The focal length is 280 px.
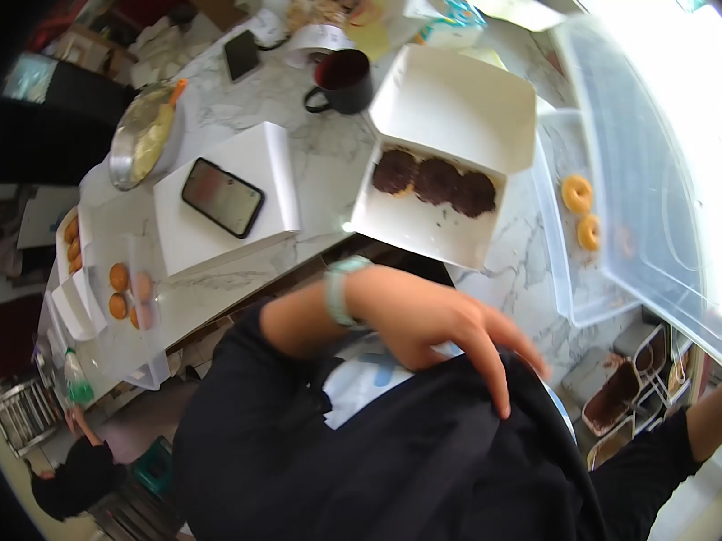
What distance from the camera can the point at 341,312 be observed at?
216mm

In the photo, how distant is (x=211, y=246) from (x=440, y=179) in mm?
367

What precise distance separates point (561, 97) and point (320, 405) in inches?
24.73

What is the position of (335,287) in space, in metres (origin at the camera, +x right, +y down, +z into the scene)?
(-0.020, 0.013, 0.218)

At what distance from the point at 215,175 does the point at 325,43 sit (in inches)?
11.45

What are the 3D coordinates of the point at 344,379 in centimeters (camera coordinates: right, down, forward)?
(-1.3, 8.4, 20.4)

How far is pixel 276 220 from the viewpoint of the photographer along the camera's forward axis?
391 mm

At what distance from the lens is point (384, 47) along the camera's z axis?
1.319 ft

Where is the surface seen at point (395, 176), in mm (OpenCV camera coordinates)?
(48, -135, 380)

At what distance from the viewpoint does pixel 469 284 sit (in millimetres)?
423

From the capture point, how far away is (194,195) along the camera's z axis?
1.288 feet

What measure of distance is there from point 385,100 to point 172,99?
0.390 meters

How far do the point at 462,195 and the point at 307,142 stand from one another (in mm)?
268

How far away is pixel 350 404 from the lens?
0.181m

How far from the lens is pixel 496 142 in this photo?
12.99 inches

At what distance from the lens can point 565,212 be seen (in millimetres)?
370

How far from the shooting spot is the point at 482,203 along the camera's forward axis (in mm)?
365

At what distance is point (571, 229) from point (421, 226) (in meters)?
0.271
